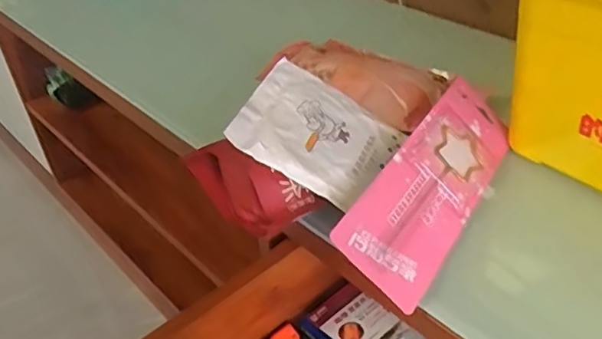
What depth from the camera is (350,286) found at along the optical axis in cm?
61.0

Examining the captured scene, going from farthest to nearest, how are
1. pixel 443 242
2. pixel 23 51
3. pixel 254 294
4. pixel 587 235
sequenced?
pixel 23 51
pixel 587 235
pixel 254 294
pixel 443 242

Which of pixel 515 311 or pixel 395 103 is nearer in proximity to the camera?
pixel 395 103

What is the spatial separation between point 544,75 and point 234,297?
1.060 feet

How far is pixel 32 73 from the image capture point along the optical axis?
4.177ft

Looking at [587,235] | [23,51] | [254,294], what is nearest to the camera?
[254,294]

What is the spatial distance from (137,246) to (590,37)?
1.035m

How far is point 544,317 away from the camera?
627 mm

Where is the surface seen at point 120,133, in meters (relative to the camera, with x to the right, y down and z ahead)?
(-0.329, -0.065, 1.072)

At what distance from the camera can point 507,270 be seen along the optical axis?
62.4cm

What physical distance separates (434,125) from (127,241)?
0.916 m

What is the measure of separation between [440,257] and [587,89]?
174mm

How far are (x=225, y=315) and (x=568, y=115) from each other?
0.339 meters

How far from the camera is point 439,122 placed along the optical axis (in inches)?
20.21

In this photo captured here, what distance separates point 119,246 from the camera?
49.46 inches

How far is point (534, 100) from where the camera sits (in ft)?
1.653

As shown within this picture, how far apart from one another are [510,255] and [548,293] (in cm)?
5.7

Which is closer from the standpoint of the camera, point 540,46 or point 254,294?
point 540,46

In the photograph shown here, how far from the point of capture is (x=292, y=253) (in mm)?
550

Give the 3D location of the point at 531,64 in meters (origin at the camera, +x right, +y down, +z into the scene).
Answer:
(0.190, -0.086, 0.485)

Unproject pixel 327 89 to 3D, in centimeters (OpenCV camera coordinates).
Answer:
(2.4, -7.2, 53.2)

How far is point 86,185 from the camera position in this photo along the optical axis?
137.2 centimetres
